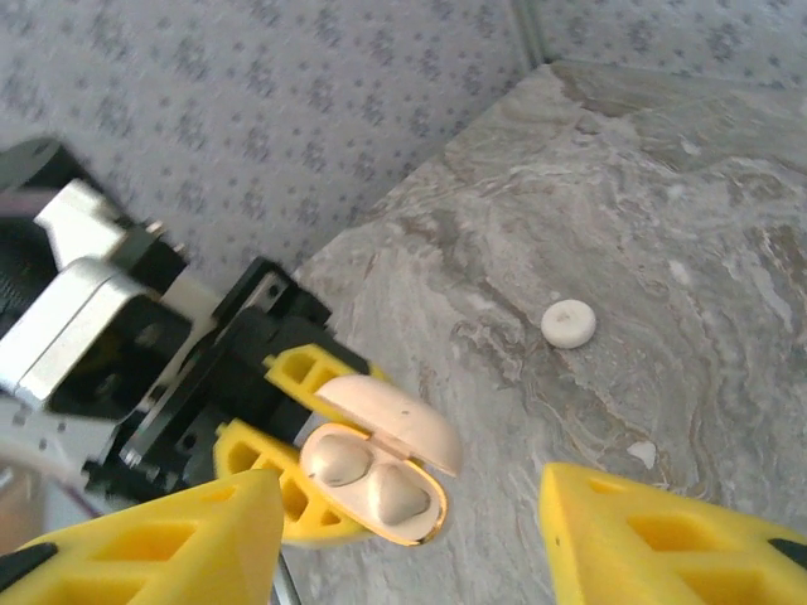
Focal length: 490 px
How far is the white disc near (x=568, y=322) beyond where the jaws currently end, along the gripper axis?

33.1 cm.

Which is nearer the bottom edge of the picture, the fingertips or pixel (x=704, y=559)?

Pixel (x=704, y=559).

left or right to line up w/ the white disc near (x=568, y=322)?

Right.

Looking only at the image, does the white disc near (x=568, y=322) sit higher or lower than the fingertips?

Higher.

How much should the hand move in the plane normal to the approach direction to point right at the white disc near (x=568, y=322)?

15.0 cm to the right, then 13.6 cm down.

